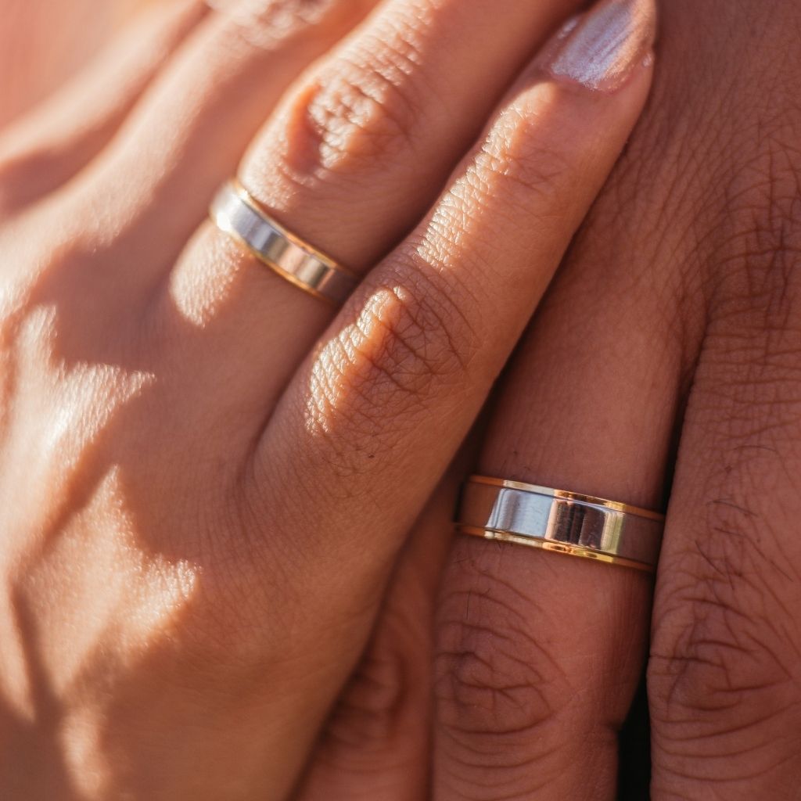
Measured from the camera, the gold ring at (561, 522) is 14.2 centimetres away.
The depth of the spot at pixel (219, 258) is 15.6 centimetres.
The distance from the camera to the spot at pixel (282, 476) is 14.7 centimetres.
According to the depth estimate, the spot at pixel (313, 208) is 15.2 centimetres from the camera.
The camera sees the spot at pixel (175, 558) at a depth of 14.9 centimetres.
